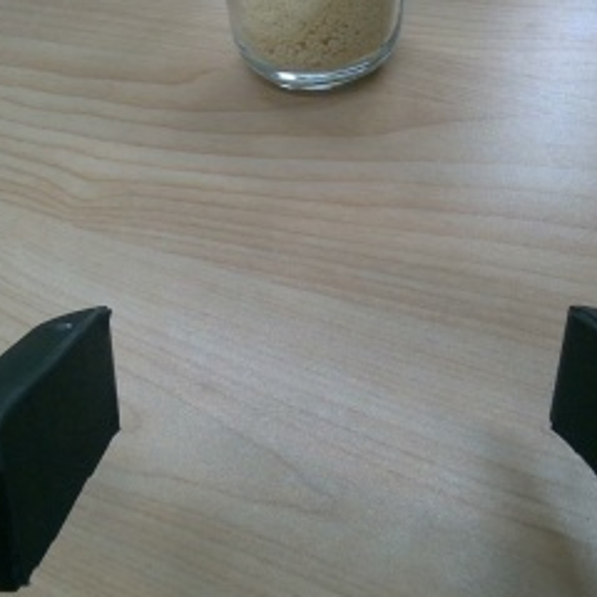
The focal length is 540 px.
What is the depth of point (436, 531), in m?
0.11
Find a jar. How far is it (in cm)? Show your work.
Position in the image: (314, 43)
Edges: (240, 44), (394, 44)
Size in pixels = 394 - 240 = 154 px
Actual size ≈ 5.2 cm
Distance from the camera = focal length · actual size / size in pixels = 540 · 5.2 / 154 = 18.2 cm
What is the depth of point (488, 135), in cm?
16.9
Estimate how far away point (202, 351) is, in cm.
13.6
